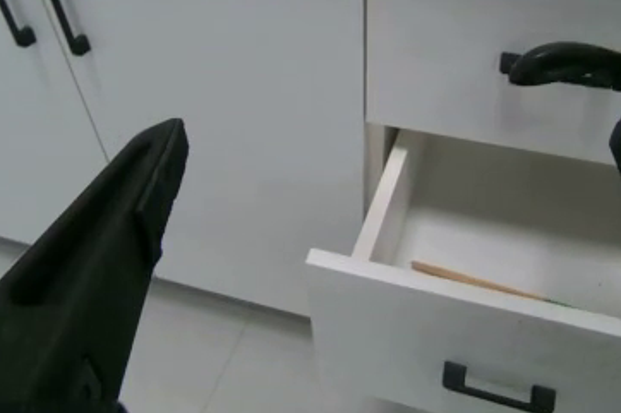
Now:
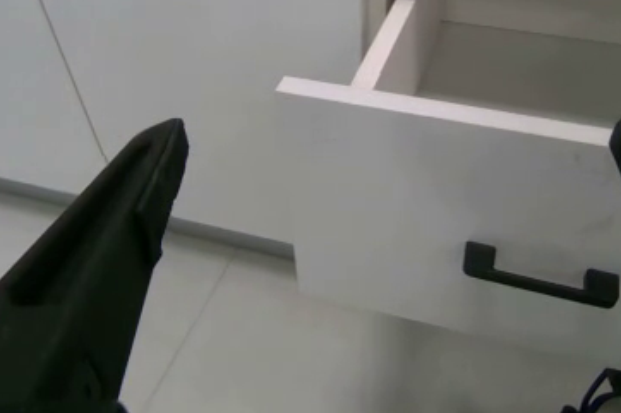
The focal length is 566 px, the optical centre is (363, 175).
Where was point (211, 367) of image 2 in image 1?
out of view
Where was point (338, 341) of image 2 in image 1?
[341, 398]
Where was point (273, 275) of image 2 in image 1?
[285, 336]
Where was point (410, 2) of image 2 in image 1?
[404, 153]
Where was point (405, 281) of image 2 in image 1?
[398, 386]
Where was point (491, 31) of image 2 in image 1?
[471, 142]
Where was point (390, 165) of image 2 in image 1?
[387, 316]
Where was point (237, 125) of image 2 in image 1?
[258, 227]
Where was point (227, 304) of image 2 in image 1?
[245, 363]
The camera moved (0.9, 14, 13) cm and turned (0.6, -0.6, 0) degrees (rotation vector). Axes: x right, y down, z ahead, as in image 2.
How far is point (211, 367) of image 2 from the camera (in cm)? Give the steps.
Same point in image 1: out of view, so can't triangulate
Depth by eye ~ 76.5 cm
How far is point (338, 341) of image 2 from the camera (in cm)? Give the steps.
Same point in image 1: (341, 398)
Lens distortion: small
Without the rotation = (341, 398) rotated by (-0.6, 0.6, 0) degrees = (347, 405)
Parallax in y = 405 - 341 = 64 px
Pixels from centre = 405 - 175 = 230 px
Depth = (focal length * move down - pixels from centre * move ahead) / parallax = (566 * 14 - 230 * 13) / 64 = (7924 - 2990) / 64 = 4934 / 64 = 77.1 cm
